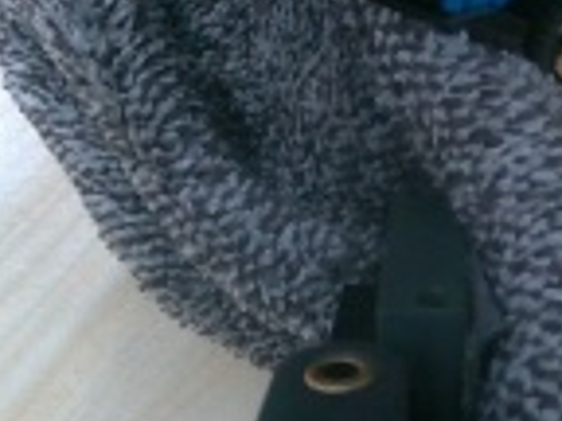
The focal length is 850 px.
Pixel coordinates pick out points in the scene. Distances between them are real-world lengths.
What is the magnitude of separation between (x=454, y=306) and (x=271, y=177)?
0.042m

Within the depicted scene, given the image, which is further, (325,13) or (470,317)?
(325,13)

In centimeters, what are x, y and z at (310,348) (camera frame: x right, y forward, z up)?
(0.3, 7.5, -1.2)

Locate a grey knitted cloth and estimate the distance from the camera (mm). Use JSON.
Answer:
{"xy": [243, 146], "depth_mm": 113}

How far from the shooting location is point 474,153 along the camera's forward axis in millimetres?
89

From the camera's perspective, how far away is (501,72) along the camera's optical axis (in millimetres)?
91

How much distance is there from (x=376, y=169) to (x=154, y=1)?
37mm

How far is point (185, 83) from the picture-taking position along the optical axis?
11.1cm

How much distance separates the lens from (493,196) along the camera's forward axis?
0.087m

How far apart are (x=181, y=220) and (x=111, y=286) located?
7.2cm

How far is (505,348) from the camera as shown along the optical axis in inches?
3.12

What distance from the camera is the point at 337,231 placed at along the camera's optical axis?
0.106m

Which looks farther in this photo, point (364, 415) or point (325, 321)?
point (325, 321)

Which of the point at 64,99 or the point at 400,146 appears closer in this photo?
the point at 400,146

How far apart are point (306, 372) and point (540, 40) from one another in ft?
0.162

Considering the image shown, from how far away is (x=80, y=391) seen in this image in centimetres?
17.0

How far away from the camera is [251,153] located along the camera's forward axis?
11.3cm

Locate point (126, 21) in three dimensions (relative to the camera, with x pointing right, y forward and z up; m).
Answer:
(-0.019, 0.111, 0.024)
